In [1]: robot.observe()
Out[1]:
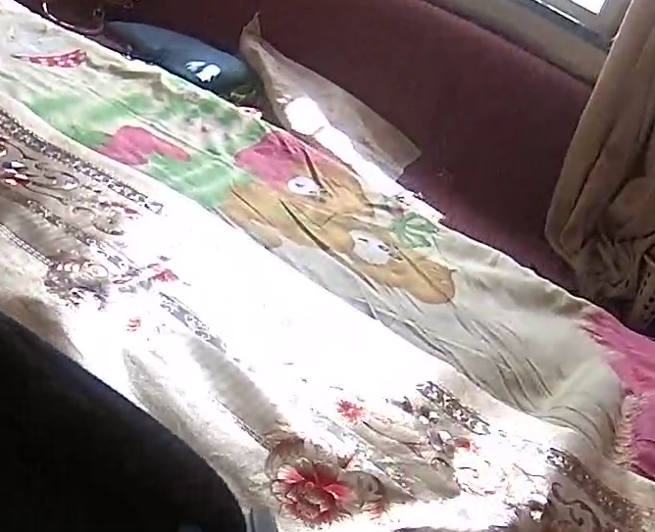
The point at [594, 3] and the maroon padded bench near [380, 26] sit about 68 centimetres from each other.
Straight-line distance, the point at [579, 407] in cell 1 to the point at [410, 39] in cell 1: 145 centimetres.
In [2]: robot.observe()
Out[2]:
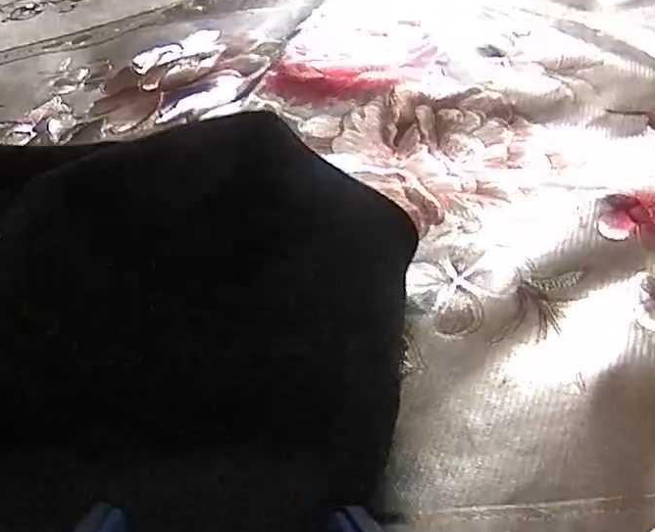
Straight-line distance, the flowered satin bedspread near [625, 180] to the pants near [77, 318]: 22 centimetres.
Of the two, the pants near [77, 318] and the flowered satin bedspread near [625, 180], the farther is the flowered satin bedspread.
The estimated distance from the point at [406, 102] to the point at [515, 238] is 11 centimetres.
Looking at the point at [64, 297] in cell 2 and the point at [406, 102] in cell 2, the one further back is the point at [406, 102] in cell 2.
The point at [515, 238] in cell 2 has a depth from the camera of 27 centimetres.
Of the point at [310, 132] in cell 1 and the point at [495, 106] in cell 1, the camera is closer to the point at [310, 132] in cell 1.
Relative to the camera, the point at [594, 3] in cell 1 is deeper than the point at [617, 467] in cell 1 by 141 centimetres.
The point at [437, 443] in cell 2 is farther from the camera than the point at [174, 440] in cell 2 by 3 centimetres.
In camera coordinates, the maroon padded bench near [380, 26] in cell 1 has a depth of 191 centimetres.
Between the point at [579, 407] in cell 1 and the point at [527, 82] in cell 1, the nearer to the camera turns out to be the point at [579, 407] in cell 1.
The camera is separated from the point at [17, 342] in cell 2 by 19 centimetres.
